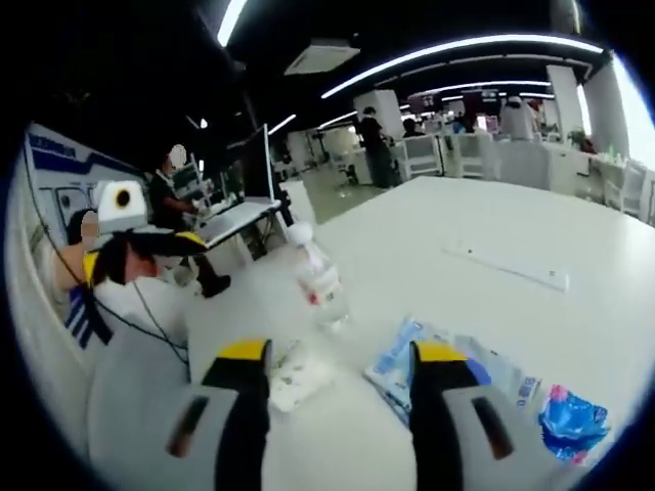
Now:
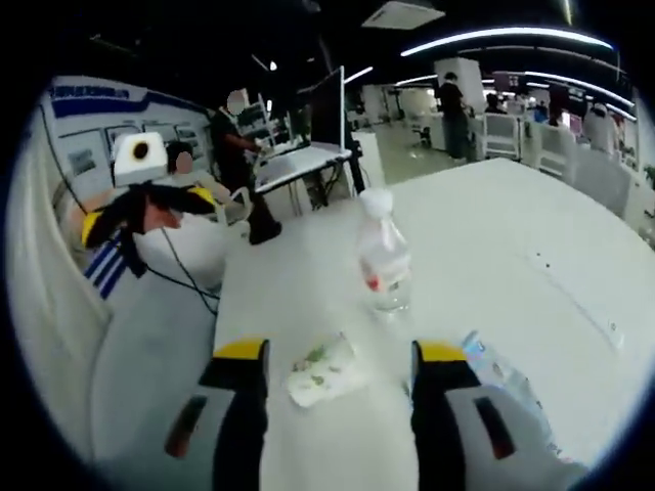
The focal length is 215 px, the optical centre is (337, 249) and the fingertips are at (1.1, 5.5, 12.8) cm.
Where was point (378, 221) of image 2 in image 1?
[305, 247]
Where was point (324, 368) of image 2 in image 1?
[290, 369]
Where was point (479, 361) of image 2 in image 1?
[419, 336]
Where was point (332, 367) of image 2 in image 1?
[295, 367]
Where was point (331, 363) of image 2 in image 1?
[294, 363]
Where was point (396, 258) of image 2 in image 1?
[325, 272]
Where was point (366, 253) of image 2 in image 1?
[301, 274]
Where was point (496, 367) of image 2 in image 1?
[438, 337]
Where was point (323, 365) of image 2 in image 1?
[288, 367]
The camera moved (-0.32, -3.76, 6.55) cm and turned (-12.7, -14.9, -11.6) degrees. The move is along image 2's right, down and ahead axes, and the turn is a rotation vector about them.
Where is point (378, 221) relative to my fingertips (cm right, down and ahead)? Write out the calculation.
In image 1: (305, 247)
Lens distortion: small
With the camera's turn undone = (305, 247) rotated by (12.7, 14.9, 11.6) degrees = (367, 198)
Shift in y = 198 - 221 = -23 px
Pixels from centre = 198 - 249 = -51 px
Depth = (focal length · move down - pixels from centre · move ahead) / shift = (215 · (-3.76) - (-51) · 6.55) / (-23) = (-808.4 - (-334.05)) / (-23) = -474.35 / (-23) = 20.6 cm
Right of the camera = (x - centre x) · depth / focal length = (378 - 337) · 20.6 / 215 = 3.9 cm
Down from the camera = (y - centre y) · depth / focal length = (221 - 249) · 20.6 / 215 = -2.7 cm
From the fingertips = (right, down, depth) - fingertips = (3.9, -2.7, 20.6) - (1.1, 5.5, 12.8) = (2.8, -8.2, 7.8) cm
Between the fingers? no
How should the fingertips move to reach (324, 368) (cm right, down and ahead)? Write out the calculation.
In image 1: (290, 369)
Lens distortion: significant, but it mostly cancels in the depth
With the camera's turn undone = (290, 369) rotated by (12.7, 14.9, 11.6) degrees = (332, 305)
Shift in y = 305 - 368 = -63 px
Pixels from centre = 305 - 249 = 56 px
Depth = (focal length · move down - pixels from centre · move ahead) / shift = (215 · (-3.76) - 56 · 6.55) / (-63) = (-808.4 - 366.8) / (-63) = -1175.2 / (-63) = 18.7 cm
Right of the camera ≈ -1.2 cm
Down from the camera ≈ 11.7 cm
From the fingertips = (right, down, depth) - fingertips = (-1.2, 11.7, 18.7) - (1.1, 5.5, 12.8) = (-2.3, 6.2, 5.9) cm
Between the fingers? no
